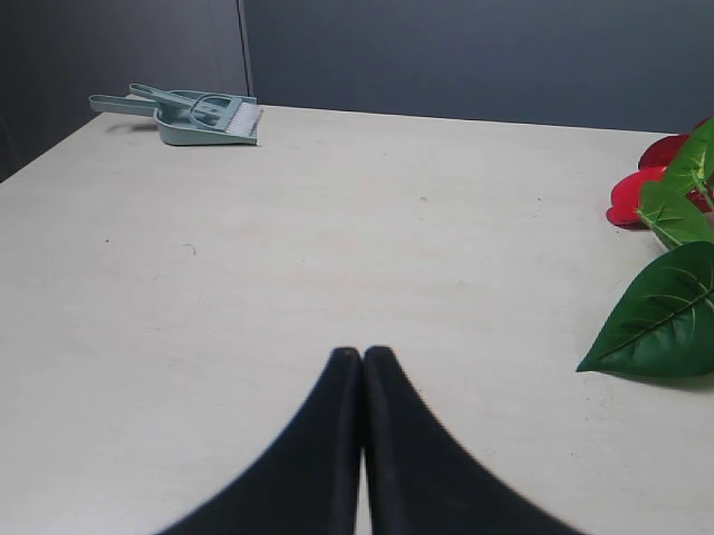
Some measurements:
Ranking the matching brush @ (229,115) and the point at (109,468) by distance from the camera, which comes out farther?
the matching brush @ (229,115)
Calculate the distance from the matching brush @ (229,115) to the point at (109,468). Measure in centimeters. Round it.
41 cm
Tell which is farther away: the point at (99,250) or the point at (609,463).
the point at (99,250)
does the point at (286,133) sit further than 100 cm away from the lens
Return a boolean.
false
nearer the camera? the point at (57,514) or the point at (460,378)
the point at (57,514)
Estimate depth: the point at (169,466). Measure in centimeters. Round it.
28 cm
